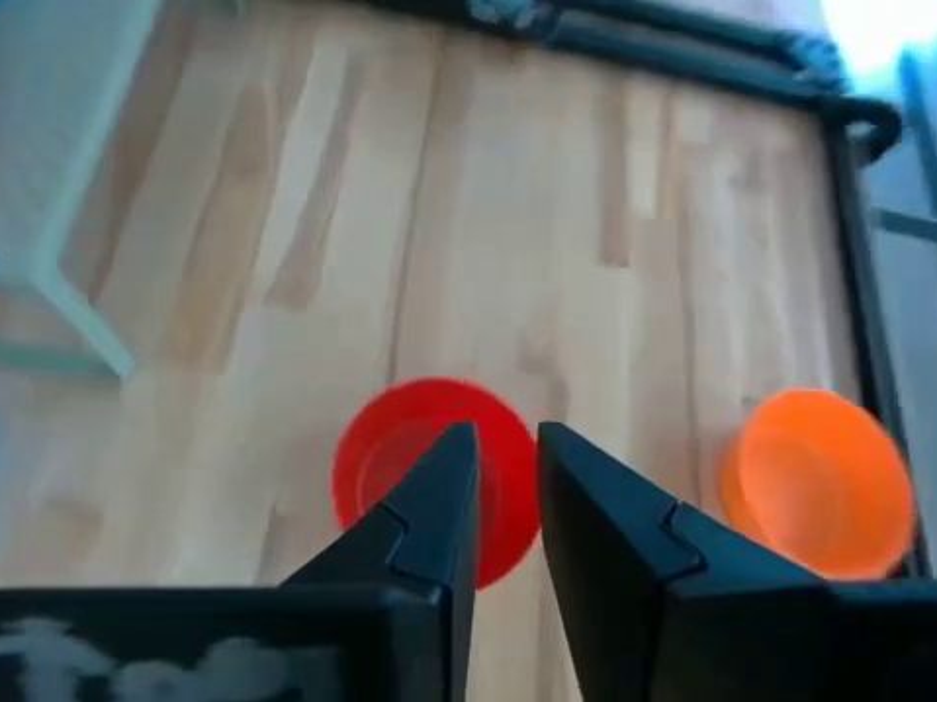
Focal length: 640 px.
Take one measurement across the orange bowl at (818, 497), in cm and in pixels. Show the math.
Physical size ≈ 12.0 cm
Opposite edges: (737, 436), (913, 530)
Apparent size = sqrt((913 - 737)^2 + (530 - 436)^2) = 200 px
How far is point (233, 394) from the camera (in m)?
0.39
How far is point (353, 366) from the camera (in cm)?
41.1
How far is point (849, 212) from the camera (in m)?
0.53
